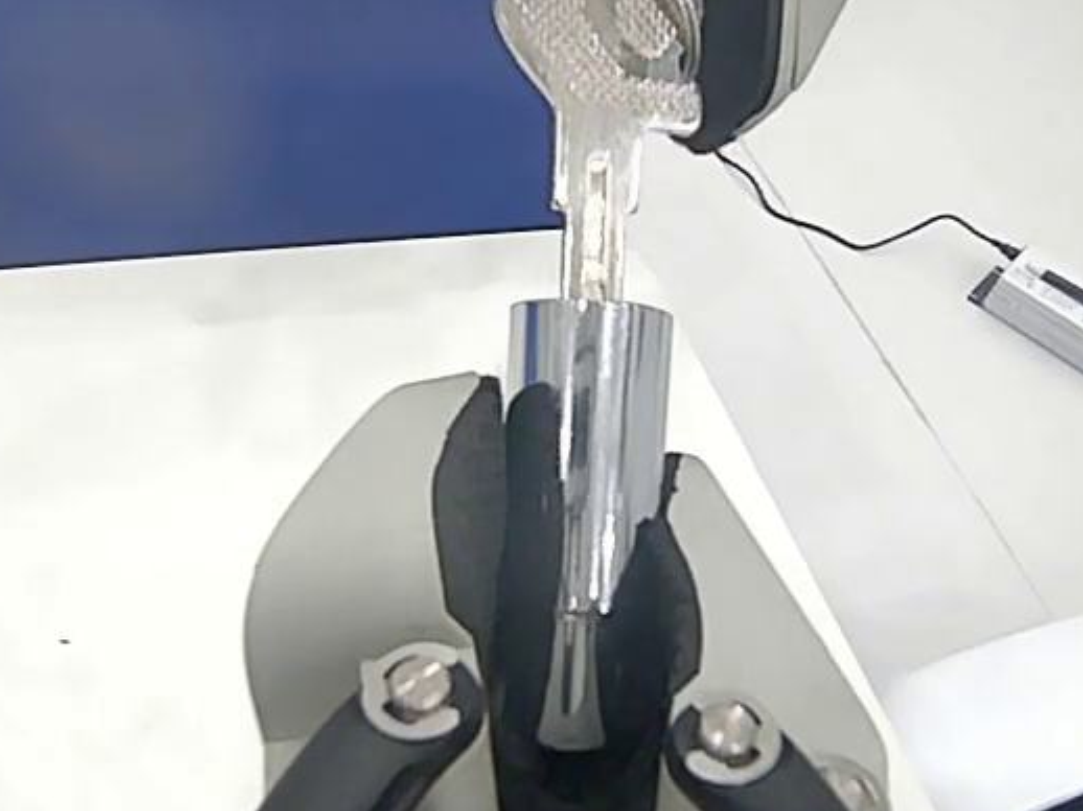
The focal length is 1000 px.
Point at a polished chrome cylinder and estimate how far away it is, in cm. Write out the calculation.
Pixel: (607, 358)
Edge pixels: (560, 749), (595, 301)
Apparent size = √((595 - 560)² + (749 - 301)²) = 449 px
Physical size ≈ 4.8 cm
Depth = focal length × physical size / apparent size = 1000 × 4.8 / 449 = 10.7 cm
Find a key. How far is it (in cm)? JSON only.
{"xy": [598, 28], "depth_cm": 11.7}
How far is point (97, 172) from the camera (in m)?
0.580
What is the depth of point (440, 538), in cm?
9.9
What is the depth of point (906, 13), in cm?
238.0
